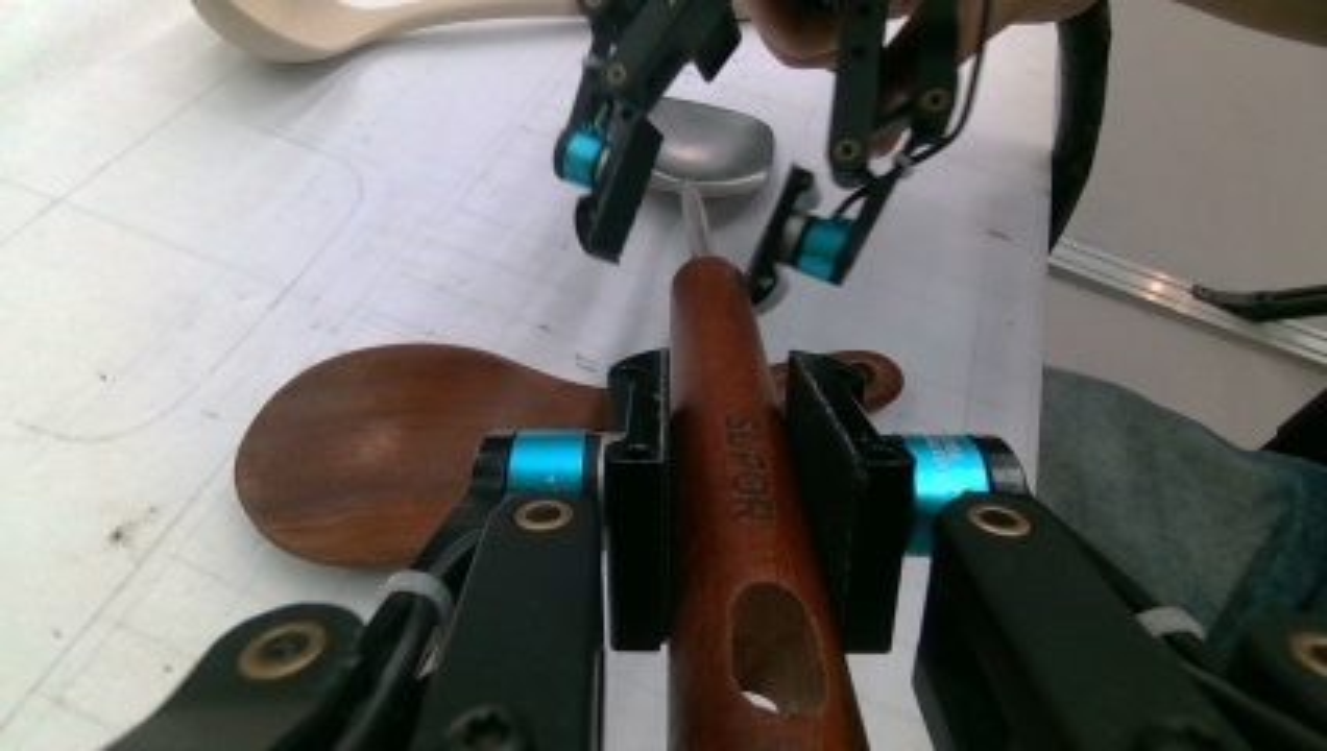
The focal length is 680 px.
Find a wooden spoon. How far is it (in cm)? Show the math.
Location: (367, 433)
Opposite edges: (259, 531), (509, 363)
Apparent size = √((509 − 259)² + (531 − 363)²) = 301 px
Real size ≈ 8.5 cm
Depth = focal length × real size / apparent size = 680 × 8.5 / 301 = 19.2 cm
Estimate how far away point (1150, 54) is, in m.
1.72
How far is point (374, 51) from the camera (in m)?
0.33
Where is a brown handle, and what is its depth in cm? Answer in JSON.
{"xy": [752, 649], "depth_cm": 7.8}
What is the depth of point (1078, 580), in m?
0.06
